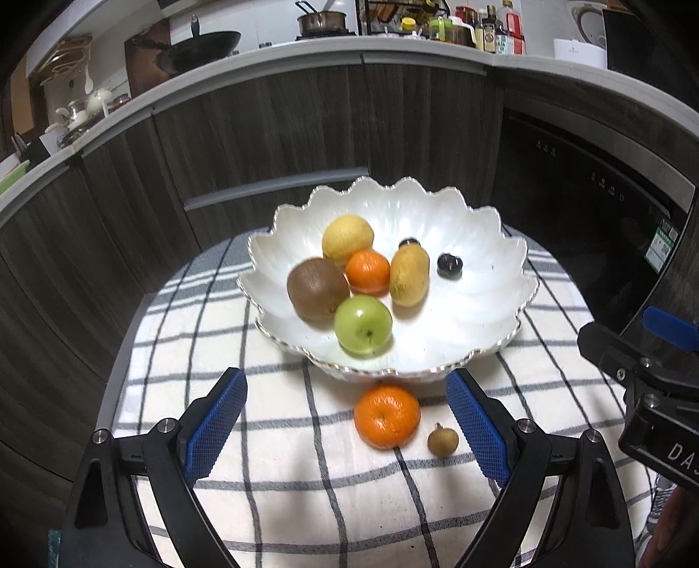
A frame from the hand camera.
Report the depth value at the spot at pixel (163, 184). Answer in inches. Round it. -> Approx. 25 in.
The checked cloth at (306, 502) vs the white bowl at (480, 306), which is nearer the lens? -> The checked cloth.
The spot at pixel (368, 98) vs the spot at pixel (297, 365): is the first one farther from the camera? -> Yes.
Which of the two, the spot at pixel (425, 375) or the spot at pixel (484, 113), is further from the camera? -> The spot at pixel (484, 113).
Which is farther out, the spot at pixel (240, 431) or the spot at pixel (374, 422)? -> The spot at pixel (240, 431).
